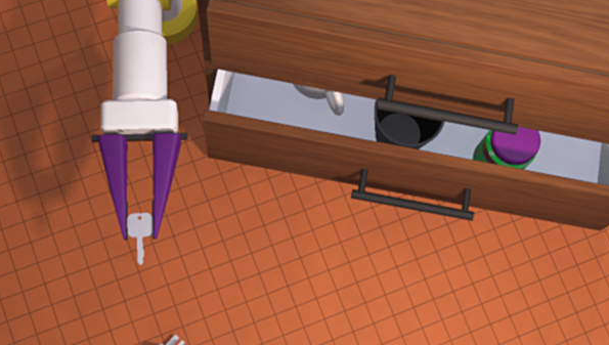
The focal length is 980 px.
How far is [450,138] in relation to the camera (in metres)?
1.19

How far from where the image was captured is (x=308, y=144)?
1.04m

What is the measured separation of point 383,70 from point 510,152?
22.2 cm

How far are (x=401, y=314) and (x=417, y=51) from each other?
376mm

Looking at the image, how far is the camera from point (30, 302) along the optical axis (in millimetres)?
1120

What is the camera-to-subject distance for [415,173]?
42.25 inches

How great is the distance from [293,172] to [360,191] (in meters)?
0.11

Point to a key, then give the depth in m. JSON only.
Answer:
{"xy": [139, 230], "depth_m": 0.996}

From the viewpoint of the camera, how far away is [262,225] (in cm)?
115.7

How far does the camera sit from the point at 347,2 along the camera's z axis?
34.61 inches

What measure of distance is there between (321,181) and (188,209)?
0.16 meters

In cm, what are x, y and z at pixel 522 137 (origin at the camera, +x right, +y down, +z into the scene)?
(24.5, -3.9, 108.8)

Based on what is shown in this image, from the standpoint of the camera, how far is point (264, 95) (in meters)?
1.19

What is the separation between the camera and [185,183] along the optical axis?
116.5 centimetres

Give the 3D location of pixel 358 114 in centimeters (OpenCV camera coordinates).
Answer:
(6.6, -7.1, 118.8)
